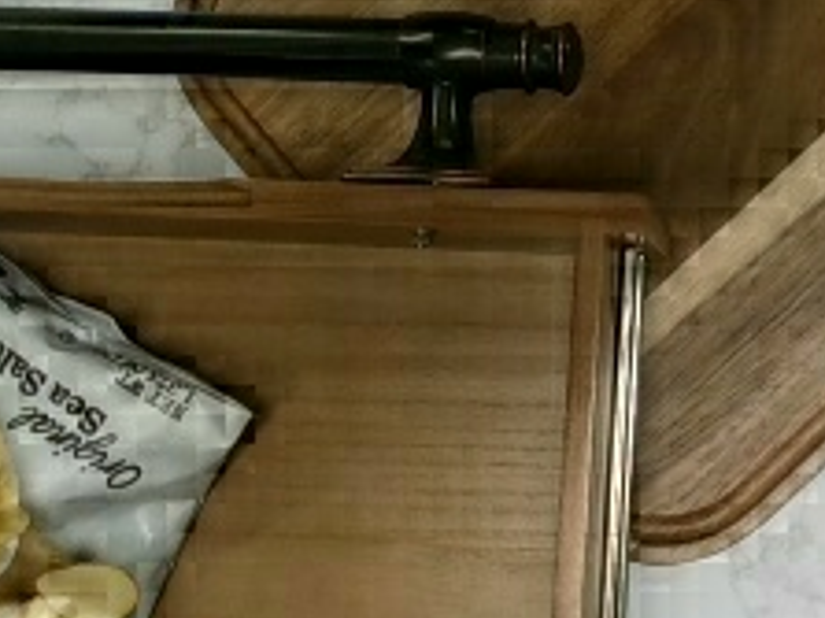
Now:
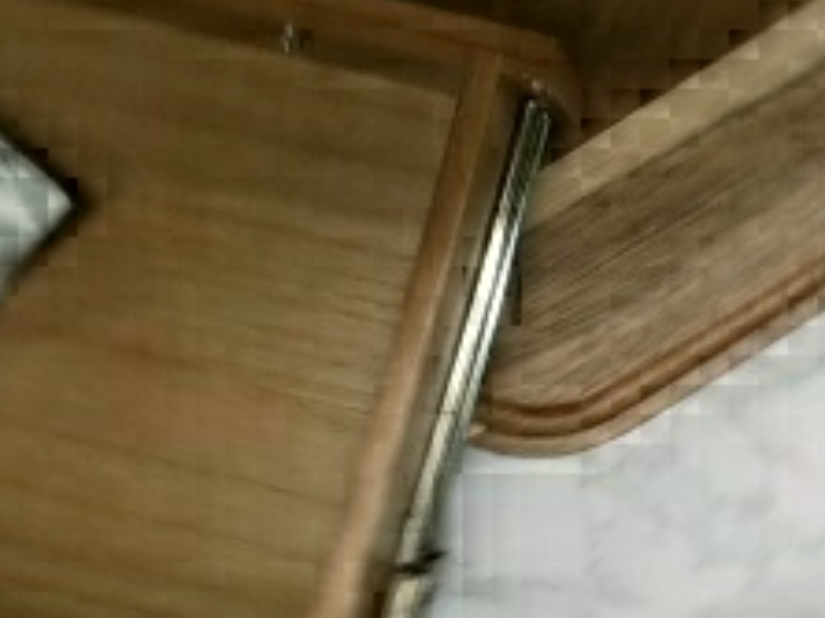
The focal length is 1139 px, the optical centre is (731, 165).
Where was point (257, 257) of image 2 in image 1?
[413, 429]
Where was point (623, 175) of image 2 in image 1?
[713, 293]
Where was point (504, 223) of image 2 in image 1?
[626, 361]
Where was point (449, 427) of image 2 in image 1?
[616, 548]
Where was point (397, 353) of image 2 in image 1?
[566, 491]
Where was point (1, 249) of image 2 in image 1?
[198, 467]
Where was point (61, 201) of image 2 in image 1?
[239, 415]
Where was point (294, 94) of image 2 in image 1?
[419, 280]
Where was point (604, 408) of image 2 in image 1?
[740, 504]
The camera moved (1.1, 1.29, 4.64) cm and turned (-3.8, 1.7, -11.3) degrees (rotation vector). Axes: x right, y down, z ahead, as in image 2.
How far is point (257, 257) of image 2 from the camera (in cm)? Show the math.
Match in image 1: (413, 429)
Lens distortion: small
With the camera's turn undone = (413, 429) rotated by (3.8, -1.7, 11.3) degrees = (342, 283)
Parallax in x = 342 - 257 = 85 px
Pixels from centre = 342 - 731 = -389 px
Depth = (focal length · move right - pixels from centre · move ahead) / parallax = (1139 · 1.1 - (-389) · 4.64) / 85 = (1252.9 - (-1804.96)) / 85 = 3057.86 / 85 = 36.0 cm
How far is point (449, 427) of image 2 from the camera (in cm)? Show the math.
Match in image 1: (616, 548)
Lens distortion: small
With the camera's turn undone = (616, 548) rotated by (3.8, -1.7, 11.3) degrees = (520, 435)
Parallax in x = 520 - 449 = 71 px
Pixels from centre = 520 - 731 = -211 px
Depth = (focal length · move right - pixels from centre · move ahead) / parallax = (1139 · 1.1 - (-211) · 4.64) / 71 = (1252.9 - (-979.04)) / 71 = 2231.94 / 71 = 31.4 cm
